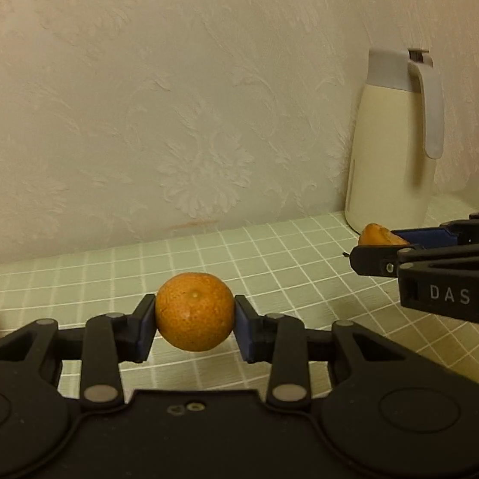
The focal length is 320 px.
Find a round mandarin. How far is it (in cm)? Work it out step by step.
Location: (195, 306)
Edge pixels: (195, 273), (195, 351)
Size in the image = 351 - 273 = 78 px
Actual size: about 3.5 cm
Distance = focal length * actual size / size in the image = 320 * 3.5 / 78 = 14.4 cm
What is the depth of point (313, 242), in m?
0.42
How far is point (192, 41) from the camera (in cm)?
36.1
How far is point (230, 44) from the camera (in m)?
0.37
